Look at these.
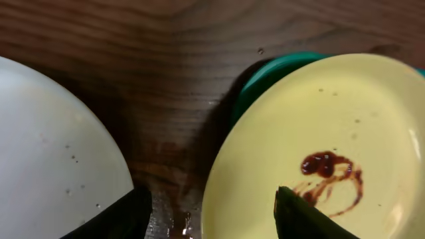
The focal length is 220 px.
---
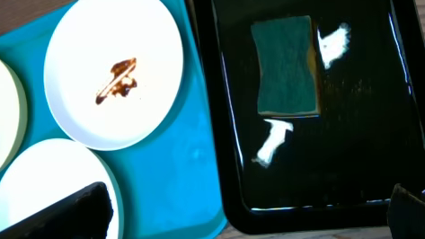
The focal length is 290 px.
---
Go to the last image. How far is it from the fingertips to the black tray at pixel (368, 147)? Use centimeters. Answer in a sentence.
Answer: The distance separating the black tray at pixel (368, 147) from the fingertips is 20 centimeters.
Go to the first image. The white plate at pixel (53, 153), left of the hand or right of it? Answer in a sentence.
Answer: To grasp the white plate at pixel (53, 153), the jaws have to slide left.
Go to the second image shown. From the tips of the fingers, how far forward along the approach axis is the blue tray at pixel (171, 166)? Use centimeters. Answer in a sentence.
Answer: The fingertips would draw even with the blue tray at pixel (171, 166) after a forward move of 18 centimeters.
